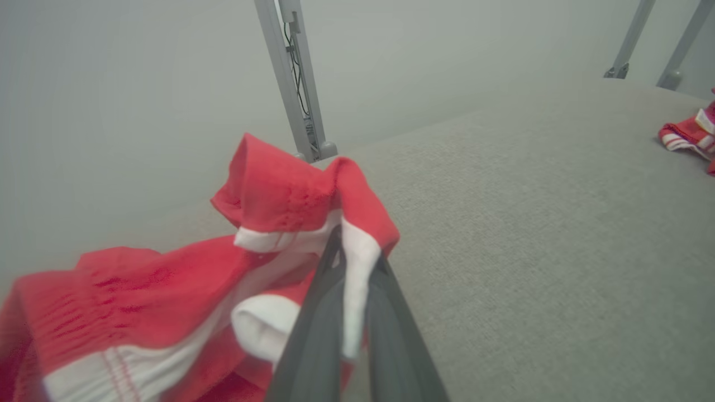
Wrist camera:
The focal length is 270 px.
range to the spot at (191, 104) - 0.492 m.
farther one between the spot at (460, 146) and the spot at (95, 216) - The spot at (95, 216).
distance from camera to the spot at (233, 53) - 0.469 m.
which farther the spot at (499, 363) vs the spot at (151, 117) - The spot at (151, 117).
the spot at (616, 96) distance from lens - 0.402 m.
